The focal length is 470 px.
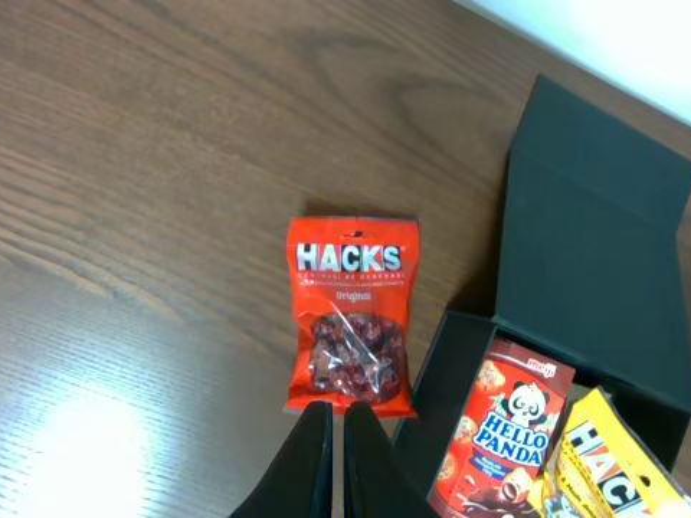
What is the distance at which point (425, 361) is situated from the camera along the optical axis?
41.7 centimetres

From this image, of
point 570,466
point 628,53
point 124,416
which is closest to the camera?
point 570,466

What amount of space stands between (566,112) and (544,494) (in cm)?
33.7

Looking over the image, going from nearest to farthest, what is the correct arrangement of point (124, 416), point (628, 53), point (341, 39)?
point (124, 416) < point (341, 39) < point (628, 53)

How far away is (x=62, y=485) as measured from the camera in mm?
353

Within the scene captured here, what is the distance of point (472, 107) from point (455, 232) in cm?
11.7

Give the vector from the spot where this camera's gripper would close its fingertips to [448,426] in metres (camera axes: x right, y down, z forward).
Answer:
(0.079, 0.090, 0.251)

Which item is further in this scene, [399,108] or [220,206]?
[399,108]

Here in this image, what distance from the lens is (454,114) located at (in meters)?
0.43

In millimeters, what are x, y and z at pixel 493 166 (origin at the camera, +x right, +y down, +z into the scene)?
(136, -86, 434)

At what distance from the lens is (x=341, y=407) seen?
0.37 metres

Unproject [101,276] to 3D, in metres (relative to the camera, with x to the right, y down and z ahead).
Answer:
(-0.191, 0.014, 0.361)

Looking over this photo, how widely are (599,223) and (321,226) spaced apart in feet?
0.85

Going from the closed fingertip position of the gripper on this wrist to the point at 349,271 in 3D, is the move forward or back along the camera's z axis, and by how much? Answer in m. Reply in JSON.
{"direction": "forward", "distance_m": 0.281}

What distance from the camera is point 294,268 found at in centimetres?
36.5

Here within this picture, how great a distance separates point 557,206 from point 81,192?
1.317 ft

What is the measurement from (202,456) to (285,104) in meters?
0.30

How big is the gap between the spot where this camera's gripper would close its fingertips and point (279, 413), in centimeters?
31.4

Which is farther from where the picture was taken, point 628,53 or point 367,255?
point 628,53

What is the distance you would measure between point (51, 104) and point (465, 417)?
394 millimetres

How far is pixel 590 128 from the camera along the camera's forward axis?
0.46 metres

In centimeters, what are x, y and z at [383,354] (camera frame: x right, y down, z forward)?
(3.0, 7.6, 37.2)

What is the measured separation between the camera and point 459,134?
0.43 meters

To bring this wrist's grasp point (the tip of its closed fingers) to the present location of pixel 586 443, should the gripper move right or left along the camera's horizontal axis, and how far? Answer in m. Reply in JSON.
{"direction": "right", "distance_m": 0.170}

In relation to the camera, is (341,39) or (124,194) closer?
(124,194)

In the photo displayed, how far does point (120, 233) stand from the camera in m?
0.36

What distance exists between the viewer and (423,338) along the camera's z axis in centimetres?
41.8
